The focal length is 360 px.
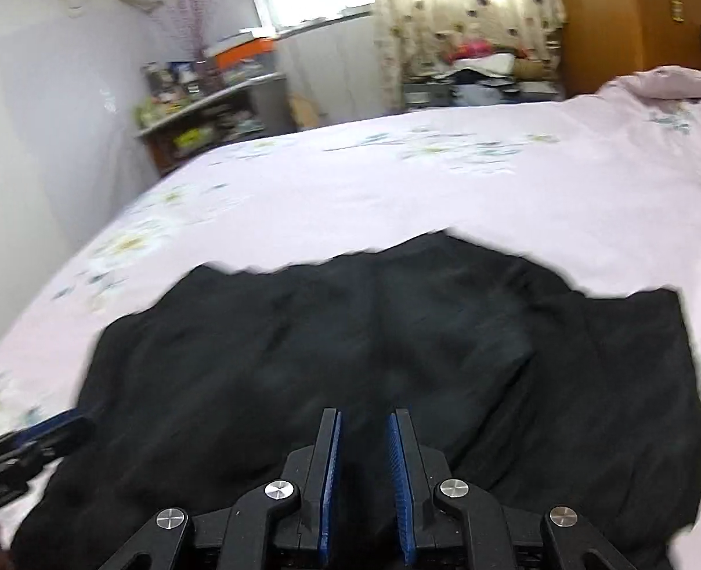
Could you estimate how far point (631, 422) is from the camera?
125 mm

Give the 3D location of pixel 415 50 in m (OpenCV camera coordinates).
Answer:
(0.304, -1.180, 1.479)

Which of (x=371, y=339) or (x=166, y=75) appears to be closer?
(x=371, y=339)

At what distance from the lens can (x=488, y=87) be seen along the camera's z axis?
127.4cm

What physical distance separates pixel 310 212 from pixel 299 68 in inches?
63.27

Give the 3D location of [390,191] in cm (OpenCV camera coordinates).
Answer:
(5.8, -14.1, 52.2)

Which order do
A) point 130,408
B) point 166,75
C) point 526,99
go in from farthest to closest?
point 166,75
point 526,99
point 130,408

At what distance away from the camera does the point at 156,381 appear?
0.193 meters

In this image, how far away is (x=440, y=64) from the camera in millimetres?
1445

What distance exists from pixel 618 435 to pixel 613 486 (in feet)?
0.085

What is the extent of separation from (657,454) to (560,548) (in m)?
0.128

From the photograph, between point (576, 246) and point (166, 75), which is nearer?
point (576, 246)

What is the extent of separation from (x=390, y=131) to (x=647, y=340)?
0.780 metres

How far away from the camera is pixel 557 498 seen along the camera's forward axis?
0.116 m

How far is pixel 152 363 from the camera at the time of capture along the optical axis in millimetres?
207

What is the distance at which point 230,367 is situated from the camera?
178mm

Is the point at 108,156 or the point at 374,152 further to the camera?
the point at 108,156

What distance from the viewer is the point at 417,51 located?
1.491 metres

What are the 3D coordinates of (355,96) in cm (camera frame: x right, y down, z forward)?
(1.8, -103.4, 175.6)

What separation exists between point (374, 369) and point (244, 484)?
0.081 metres

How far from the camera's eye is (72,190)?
1159 mm

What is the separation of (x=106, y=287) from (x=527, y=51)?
1821 mm

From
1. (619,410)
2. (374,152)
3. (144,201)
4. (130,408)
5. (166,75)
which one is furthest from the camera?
(166,75)
